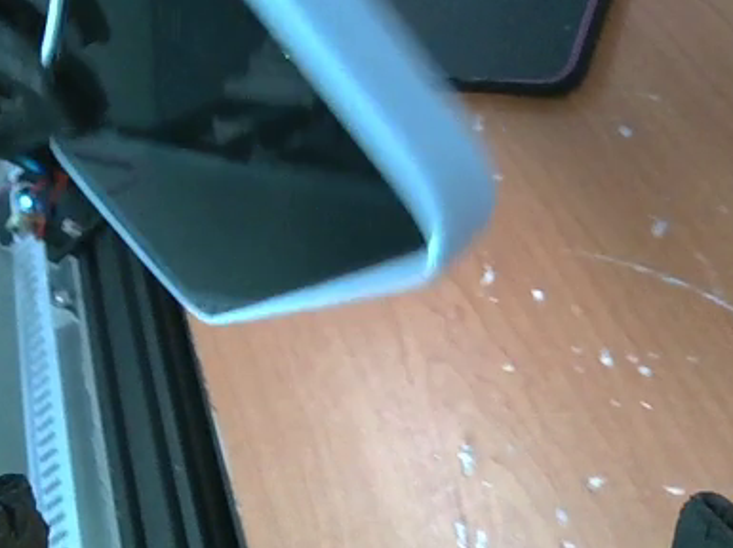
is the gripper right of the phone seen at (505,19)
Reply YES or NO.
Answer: NO
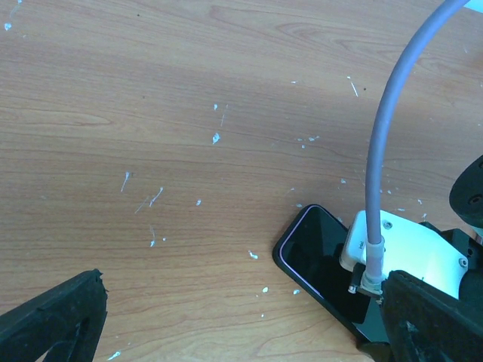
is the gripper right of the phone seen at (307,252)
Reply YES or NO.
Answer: NO
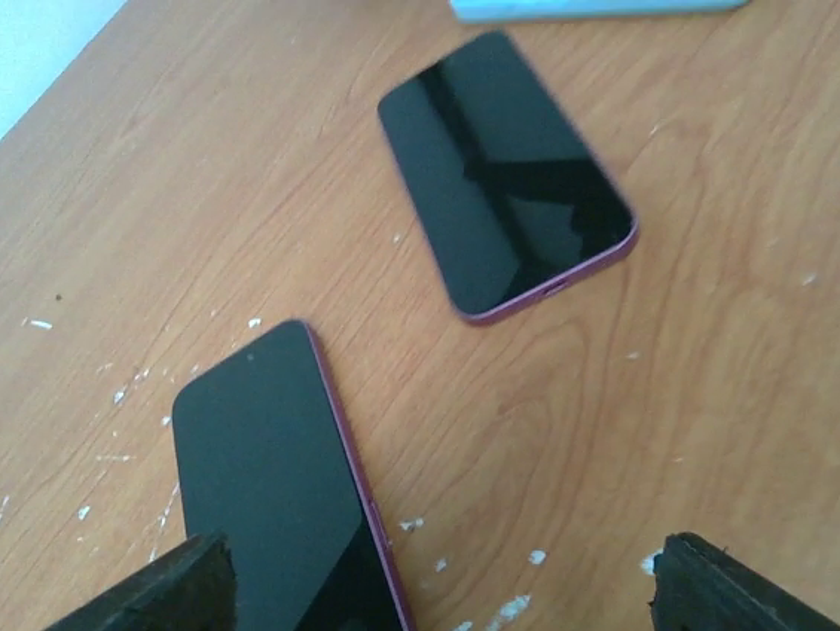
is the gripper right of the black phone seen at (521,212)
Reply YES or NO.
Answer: NO
